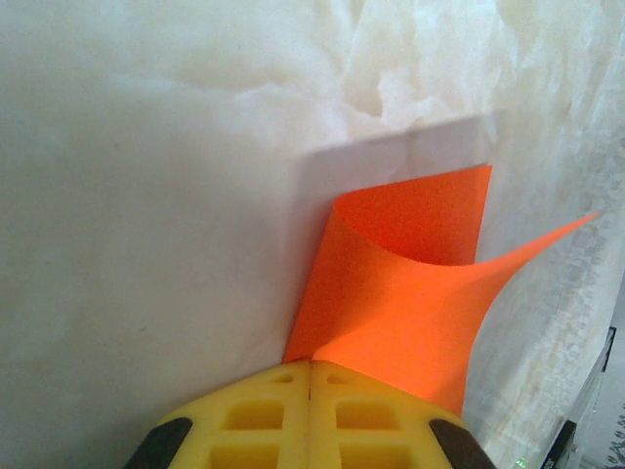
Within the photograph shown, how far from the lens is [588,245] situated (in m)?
0.301

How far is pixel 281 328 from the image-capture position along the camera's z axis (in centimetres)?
8.5

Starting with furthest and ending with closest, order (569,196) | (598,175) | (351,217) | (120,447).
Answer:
(598,175)
(569,196)
(351,217)
(120,447)

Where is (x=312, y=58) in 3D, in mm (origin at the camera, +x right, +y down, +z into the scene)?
(1, -35, 74)

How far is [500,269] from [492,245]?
0.057ft

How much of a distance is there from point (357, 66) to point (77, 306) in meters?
0.070

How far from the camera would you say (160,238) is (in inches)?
2.42

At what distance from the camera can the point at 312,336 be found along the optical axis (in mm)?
88

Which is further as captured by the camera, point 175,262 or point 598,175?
point 598,175

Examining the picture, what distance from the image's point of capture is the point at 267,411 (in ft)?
0.238

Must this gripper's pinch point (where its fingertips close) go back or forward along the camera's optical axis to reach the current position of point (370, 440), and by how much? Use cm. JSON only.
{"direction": "back", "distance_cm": 3.5}

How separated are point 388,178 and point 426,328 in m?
0.057

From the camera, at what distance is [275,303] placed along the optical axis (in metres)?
0.082

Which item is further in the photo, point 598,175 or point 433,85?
point 598,175

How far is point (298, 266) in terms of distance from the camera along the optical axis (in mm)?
84

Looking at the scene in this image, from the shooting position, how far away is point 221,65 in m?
0.061

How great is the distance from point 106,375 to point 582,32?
0.227 metres

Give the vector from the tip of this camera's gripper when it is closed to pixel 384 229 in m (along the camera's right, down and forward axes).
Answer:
(0.020, -0.037, 0.007)

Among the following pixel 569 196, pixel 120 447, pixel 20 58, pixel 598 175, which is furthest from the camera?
pixel 598 175

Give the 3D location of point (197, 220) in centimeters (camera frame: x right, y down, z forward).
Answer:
(-1.8, -0.3, 6.5)

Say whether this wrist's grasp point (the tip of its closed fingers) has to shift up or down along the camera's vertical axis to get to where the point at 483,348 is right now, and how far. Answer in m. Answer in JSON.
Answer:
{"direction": "down", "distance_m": 0.019}

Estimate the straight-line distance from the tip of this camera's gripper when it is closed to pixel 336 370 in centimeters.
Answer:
1.3

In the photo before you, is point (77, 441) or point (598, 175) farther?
point (598, 175)

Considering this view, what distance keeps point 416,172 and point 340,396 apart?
0.065m

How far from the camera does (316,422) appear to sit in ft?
0.207

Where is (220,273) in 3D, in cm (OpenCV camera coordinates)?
(-1.6, 0.6, 7.1)

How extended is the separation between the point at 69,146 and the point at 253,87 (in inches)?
1.21
